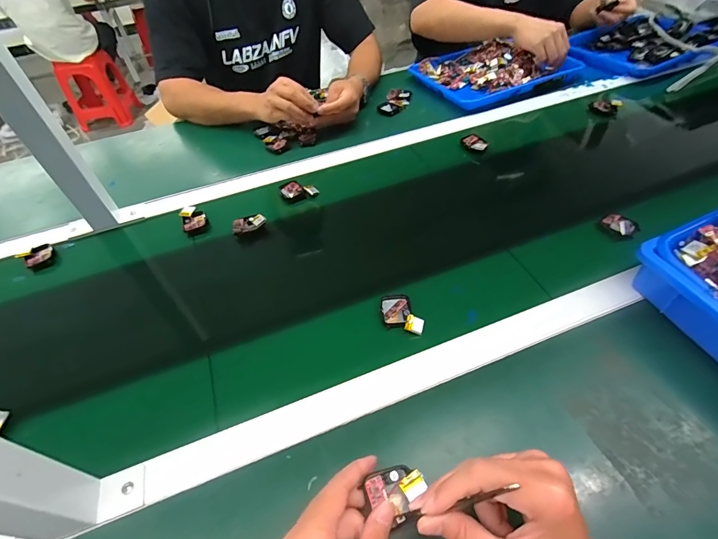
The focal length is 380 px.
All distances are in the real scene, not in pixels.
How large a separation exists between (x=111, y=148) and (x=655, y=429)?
3.230ft

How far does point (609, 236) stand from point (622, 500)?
0.350 meters

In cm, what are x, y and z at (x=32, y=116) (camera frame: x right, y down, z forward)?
(-41.3, -19.4, 47.6)

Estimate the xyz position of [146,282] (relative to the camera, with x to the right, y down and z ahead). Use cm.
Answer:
(-40.0, 2.5, 71.0)

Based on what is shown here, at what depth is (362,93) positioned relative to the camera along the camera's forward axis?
791 mm

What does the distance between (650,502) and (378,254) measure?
653 millimetres

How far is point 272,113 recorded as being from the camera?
708 mm

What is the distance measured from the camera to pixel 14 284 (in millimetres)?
566

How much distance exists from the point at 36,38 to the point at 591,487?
2.874m

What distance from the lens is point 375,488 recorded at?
30.3 centimetres

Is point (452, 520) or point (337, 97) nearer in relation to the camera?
point (452, 520)

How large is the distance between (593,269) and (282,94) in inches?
23.53

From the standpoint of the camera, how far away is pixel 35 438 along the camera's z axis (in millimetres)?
410

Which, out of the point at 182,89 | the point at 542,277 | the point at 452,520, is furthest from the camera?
the point at 182,89

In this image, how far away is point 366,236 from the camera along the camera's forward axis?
897 mm

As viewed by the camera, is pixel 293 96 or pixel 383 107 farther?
pixel 383 107

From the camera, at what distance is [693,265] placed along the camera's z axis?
41.4cm

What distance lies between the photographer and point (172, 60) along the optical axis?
0.838 meters

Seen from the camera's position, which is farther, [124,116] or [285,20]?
[124,116]

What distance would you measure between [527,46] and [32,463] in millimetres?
1031

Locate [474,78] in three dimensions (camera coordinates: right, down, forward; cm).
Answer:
(25.9, -42.9, 84.6)

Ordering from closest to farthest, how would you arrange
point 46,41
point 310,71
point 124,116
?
point 310,71
point 46,41
point 124,116

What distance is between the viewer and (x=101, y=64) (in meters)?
2.192
